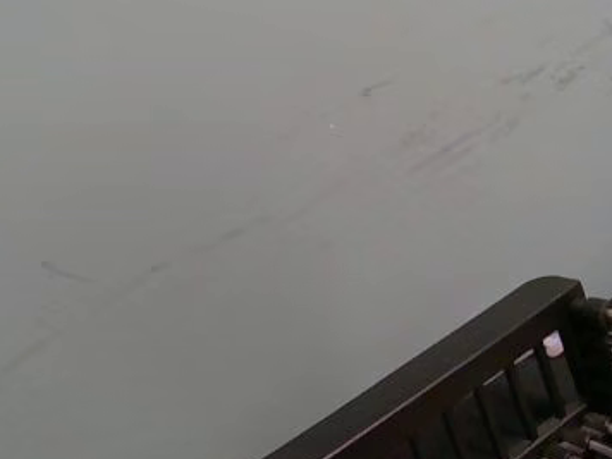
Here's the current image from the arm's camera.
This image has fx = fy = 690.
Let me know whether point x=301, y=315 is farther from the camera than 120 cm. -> no
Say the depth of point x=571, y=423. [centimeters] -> Point x=571, y=423 sits about 41.3 cm away.
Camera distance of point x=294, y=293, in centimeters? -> Point x=294, y=293 sits about 47.9 cm away.
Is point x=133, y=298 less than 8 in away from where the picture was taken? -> no
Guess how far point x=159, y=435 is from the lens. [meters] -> Somewhere near 0.474 m.
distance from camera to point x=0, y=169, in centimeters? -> Roughly 37.8 cm from the viewpoint.
